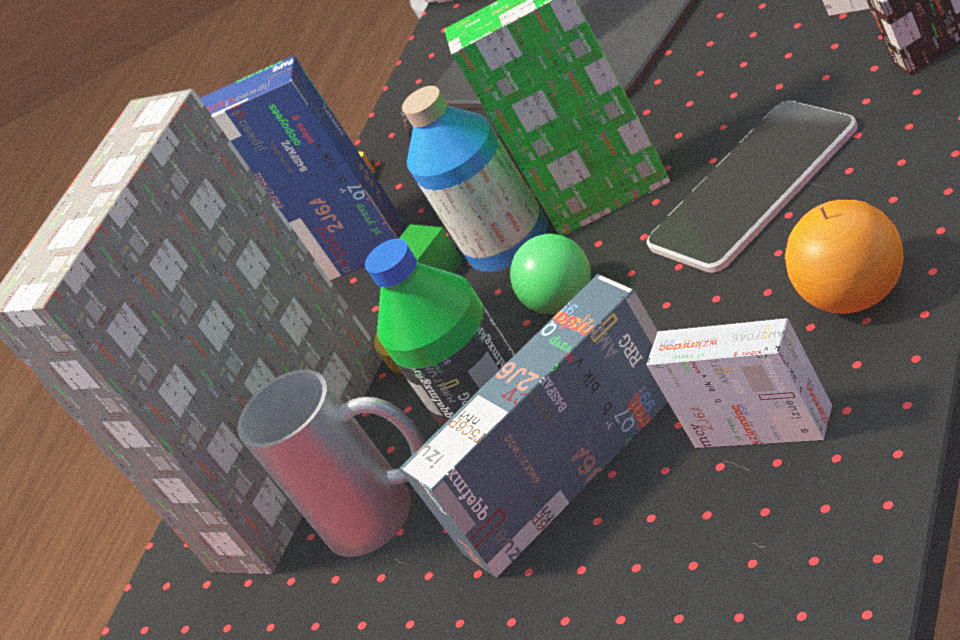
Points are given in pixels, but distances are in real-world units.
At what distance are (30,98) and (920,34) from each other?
3128 mm

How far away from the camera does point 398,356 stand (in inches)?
43.86

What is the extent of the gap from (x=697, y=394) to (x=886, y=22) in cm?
35.0

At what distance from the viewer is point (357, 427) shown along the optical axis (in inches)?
45.01

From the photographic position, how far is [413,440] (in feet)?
3.727

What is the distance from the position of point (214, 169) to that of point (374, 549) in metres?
0.275

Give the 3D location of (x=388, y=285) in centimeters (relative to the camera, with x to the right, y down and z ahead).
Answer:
(-5.7, -2.2, 109.3)

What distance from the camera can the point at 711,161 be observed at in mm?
1298

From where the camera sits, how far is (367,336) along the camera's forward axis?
1.299 m

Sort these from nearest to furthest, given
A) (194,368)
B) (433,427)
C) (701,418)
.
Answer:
(701,418), (194,368), (433,427)

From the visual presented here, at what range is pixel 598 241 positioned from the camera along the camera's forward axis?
1293 mm

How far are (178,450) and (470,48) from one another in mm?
341

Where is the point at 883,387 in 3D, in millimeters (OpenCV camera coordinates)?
(243, 41, 1056)

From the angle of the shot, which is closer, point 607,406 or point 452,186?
point 607,406

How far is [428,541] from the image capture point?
1.147 m

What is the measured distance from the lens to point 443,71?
158.3 centimetres

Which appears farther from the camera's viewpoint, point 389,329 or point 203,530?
point 203,530
